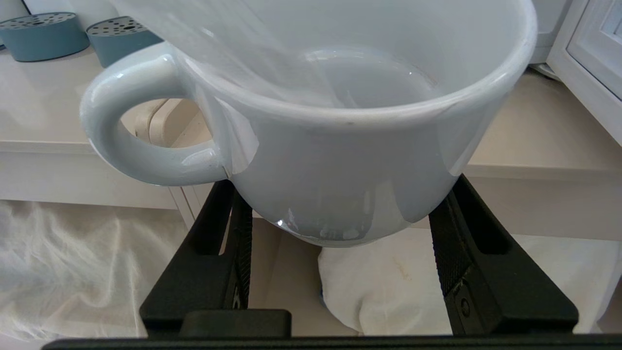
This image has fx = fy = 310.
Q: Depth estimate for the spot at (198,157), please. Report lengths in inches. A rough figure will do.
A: ~4 inches.
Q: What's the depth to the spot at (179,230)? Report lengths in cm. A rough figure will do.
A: ~62 centimetres.
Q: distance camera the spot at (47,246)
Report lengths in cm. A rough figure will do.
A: ~67 centimetres.
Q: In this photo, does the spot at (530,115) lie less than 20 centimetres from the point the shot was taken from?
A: No.
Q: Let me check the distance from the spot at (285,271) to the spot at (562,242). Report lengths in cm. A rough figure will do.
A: ~54 centimetres.
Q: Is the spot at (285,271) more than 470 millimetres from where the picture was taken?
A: Yes.
